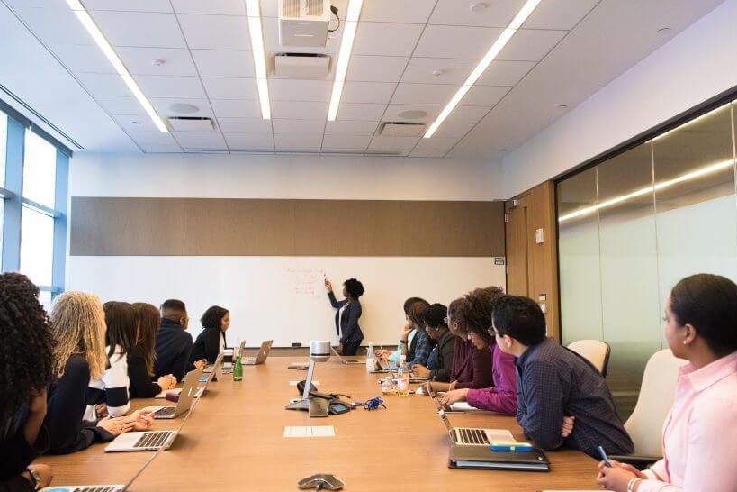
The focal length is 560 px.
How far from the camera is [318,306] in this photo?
769 cm

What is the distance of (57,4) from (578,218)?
203 inches

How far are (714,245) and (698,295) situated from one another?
9.64 ft

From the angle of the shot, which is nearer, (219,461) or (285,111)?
(219,461)

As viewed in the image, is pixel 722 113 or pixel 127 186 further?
pixel 127 186

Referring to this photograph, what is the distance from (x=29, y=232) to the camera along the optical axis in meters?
6.74

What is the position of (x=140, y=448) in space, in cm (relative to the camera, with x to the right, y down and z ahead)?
(-91, 81, 219)

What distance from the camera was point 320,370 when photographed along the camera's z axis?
189 inches

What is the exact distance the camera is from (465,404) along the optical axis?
305 cm

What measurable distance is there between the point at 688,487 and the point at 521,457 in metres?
0.63

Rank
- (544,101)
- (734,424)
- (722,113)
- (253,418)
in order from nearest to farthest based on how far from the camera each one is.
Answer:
1. (734,424)
2. (253,418)
3. (722,113)
4. (544,101)

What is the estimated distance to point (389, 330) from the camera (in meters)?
7.80

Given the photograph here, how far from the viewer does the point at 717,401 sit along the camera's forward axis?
4.80ft

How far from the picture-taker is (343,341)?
733cm

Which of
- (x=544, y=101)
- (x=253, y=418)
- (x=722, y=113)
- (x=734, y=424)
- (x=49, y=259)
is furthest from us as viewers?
(x=49, y=259)

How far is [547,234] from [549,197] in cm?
44

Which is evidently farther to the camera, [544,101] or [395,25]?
[544,101]

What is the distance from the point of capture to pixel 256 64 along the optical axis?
15.7ft

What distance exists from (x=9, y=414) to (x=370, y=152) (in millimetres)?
6439

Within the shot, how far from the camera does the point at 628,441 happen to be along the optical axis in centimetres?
229

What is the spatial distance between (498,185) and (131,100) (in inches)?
196

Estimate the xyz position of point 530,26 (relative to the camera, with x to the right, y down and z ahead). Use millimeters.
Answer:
(1190, -1611, 4183)

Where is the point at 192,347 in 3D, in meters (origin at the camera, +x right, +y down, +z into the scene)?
(-1.47, 0.84, 4.59)
